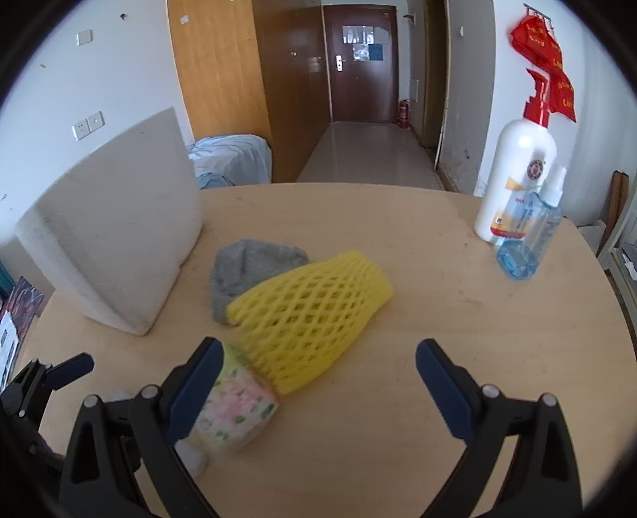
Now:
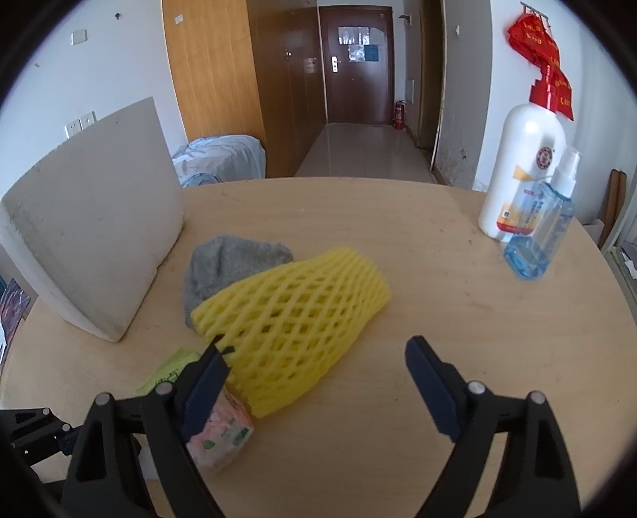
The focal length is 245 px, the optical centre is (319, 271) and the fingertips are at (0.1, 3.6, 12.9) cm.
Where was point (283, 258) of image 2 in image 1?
[300, 259]
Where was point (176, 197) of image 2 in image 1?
[196, 203]
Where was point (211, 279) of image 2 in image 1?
[236, 278]
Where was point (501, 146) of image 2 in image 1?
[496, 159]
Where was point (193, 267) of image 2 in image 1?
[218, 267]
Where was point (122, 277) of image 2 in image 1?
[149, 277]
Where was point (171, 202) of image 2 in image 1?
[192, 208]
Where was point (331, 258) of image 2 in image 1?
[342, 260]
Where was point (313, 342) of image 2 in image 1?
[328, 330]
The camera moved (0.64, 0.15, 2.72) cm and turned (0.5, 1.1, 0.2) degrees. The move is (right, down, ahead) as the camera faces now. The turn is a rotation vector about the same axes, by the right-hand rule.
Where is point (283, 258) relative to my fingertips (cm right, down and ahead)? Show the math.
Same point in image 1: (300, 259)
Lens distortion: small
Without the rotation = (300, 259) rotated by (-0.5, -1.1, -0.2) degrees = (295, 261)
Disparity in x = 295 - 283 = 12 px
Pixels from centre = 295 - 319 = -24 px
Depth = (focal length * move right - pixels from centre * move ahead) / disparity = (245 * 0.64 - (-24) * 2.72) / 12 = (156.8 - (-65.28)) / 12 = 222.08 / 12 = 18.5 cm
Right of the camera = (x - centre x) * depth / focal length = (283 - 319) * 18.5 / 245 = -2.7 cm
Down from the camera = (y - centre y) * depth / focal length = (258 - 271) * 18.5 / 245 = -1.0 cm
From the fingertips = (right, down, depth) - fingertips = (-2.7, -1.0, 18.5) - (0.1, 3.6, 12.9) = (-2.8, -4.6, 5.6) cm
Is that point where the fingertips would close? no
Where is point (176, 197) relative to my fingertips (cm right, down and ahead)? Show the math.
Same point in image 1: (196, 203)
Lens distortion: too large to triangulate
Depth ≈ 22.3 cm
Right of the camera ≈ -15.5 cm
Down from the camera ≈ -8.1 cm
From the fingertips = (right, down, depth) - fingertips = (-15.5, -8.1, 22.3) - (0.1, 3.6, 12.9) = (-15.6, -11.7, 9.4) cm
Is that point where the fingertips would close? no
